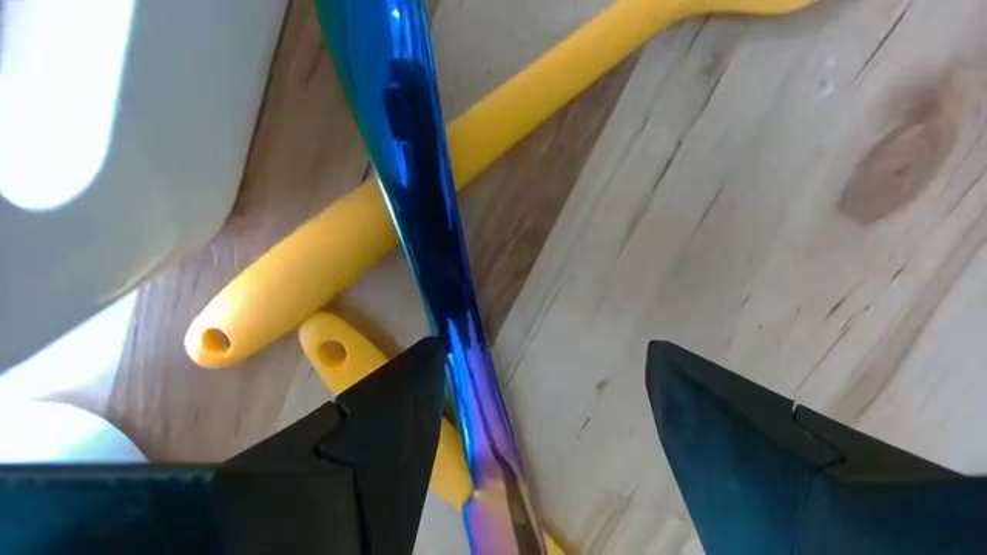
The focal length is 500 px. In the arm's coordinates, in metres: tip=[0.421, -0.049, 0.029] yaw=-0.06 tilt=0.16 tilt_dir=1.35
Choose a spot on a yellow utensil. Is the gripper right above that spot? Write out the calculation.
Yellow utensil: pixel (344, 239)
Going straight down, the gripper lands at: (535, 342)
Gap right in the picture ~ -0.046 m
Gap up in the picture ~ 0.027 m
Picture right, in the arm's axes = (cos(yaw), sin(yaw)) = (cos(-0.06), sin(-0.06)) = (0.998, -0.060)
Picture up, in the arm's axes = (-sin(yaw), cos(yaw)) = (0.060, 0.998)
Move = gap right * picture right + gap up * picture up = -0.046 * (0.998, -0.060) + 0.027 * (0.060, 0.998) = (-0.044, 0.030) m
New position = tip + move = (0.421, -0.049) + (-0.044, 0.030) = (0.377, -0.019) m
Distance to move = sqrt((-0.044)**2 + 0.030**2) = 0.053 m
Lined up (within 0.02 m)? 0.053 >= 0.02, so no
